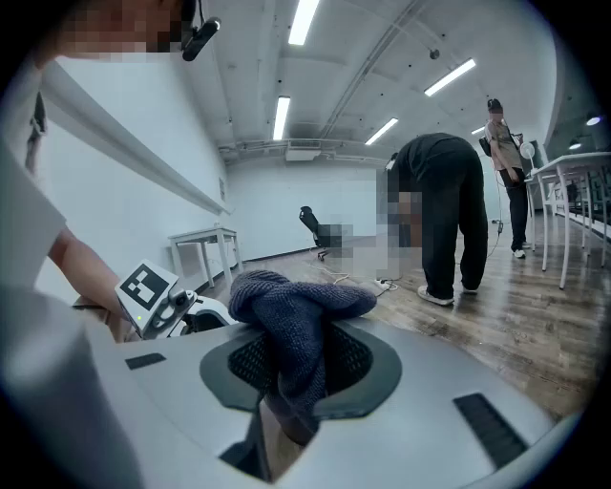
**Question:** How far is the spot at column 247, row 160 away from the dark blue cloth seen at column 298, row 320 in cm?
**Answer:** 459.6

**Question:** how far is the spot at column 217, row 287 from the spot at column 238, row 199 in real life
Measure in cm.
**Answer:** 261.0

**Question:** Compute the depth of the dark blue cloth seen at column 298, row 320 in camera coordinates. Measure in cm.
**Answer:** 7.4

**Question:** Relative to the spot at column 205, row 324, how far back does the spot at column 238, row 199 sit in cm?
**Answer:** 347.4

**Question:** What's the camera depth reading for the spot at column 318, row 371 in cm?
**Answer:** 7.7

